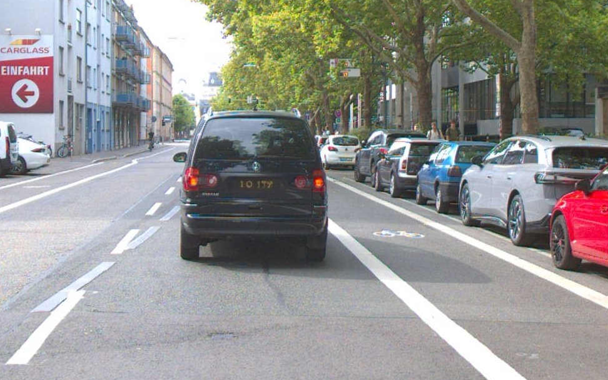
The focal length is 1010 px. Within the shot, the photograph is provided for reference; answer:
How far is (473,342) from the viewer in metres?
7.58

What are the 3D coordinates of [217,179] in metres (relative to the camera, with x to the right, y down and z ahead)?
(-0.95, -0.12, 11.03)

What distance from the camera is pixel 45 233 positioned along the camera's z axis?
14747 mm

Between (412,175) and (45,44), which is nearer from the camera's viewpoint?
(412,175)

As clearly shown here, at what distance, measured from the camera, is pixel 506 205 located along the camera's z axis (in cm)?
1537

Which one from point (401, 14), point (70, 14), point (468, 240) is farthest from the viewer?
point (70, 14)

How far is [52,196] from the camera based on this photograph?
23.8m

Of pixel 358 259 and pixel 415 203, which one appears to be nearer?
pixel 358 259

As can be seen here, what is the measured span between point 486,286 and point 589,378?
3.93 metres

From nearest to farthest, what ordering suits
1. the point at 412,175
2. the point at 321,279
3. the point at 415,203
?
the point at 321,279 < the point at 415,203 < the point at 412,175

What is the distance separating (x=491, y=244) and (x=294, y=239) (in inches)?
149

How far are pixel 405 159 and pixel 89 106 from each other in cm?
4647

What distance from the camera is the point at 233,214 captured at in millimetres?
10964

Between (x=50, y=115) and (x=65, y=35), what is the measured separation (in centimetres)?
564

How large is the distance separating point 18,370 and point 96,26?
66405 millimetres

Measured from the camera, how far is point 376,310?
29.0ft

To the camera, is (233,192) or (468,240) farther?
(468,240)

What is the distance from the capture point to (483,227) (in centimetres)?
1702

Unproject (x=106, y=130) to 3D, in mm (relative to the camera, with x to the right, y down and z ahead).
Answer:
(-15337, -4347, 77347)

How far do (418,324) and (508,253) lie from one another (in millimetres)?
5515

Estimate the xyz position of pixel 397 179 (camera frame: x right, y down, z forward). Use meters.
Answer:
(2.28, -0.26, 24.94)

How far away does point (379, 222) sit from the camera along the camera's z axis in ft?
57.2

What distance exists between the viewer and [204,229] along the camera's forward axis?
10939 millimetres
